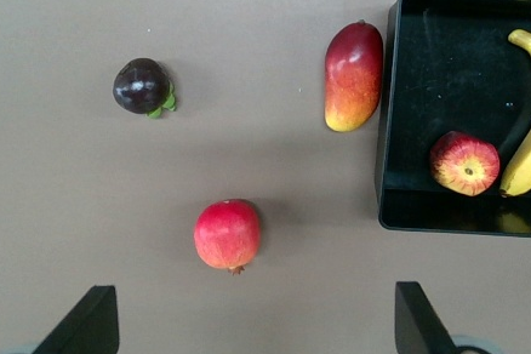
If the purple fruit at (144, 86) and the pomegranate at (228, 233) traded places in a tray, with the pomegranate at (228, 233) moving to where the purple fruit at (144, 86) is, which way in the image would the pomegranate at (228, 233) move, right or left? Left
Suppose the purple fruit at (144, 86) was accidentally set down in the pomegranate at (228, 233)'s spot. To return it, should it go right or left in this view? Left
